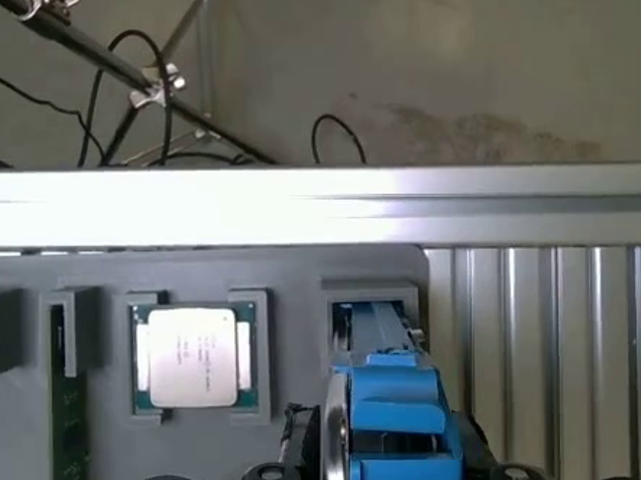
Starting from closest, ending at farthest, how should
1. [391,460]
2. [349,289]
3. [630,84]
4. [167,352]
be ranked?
[391,460]
[349,289]
[167,352]
[630,84]

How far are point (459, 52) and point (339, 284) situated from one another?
3.178 feet

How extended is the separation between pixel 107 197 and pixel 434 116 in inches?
35.86

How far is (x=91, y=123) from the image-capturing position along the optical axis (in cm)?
113.2

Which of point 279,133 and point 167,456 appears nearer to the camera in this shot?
point 167,456

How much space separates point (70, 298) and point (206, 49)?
95.9cm

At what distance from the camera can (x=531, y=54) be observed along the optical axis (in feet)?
3.56

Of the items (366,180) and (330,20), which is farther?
(330,20)

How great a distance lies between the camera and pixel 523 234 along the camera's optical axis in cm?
26.0

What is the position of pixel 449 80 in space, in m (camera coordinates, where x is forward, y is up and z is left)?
(1.089, 0.312, -0.251)

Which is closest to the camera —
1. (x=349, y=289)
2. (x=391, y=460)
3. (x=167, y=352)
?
(x=391, y=460)

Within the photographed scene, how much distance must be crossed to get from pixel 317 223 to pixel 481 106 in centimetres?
91.8

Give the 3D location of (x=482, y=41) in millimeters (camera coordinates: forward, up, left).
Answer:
(1088, 390, -318)

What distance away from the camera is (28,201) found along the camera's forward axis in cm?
26.8

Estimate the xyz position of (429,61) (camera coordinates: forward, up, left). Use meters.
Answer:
(1.090, 0.349, -0.212)

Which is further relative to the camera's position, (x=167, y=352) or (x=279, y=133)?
(x=279, y=133)

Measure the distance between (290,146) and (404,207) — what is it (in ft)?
2.80

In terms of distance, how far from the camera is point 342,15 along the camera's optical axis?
43.07 inches

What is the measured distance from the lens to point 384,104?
1091 millimetres

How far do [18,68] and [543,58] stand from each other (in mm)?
1050

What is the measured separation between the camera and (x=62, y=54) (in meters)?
1.14

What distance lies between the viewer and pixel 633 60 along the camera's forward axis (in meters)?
1.08

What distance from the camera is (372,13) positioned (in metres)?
1.09
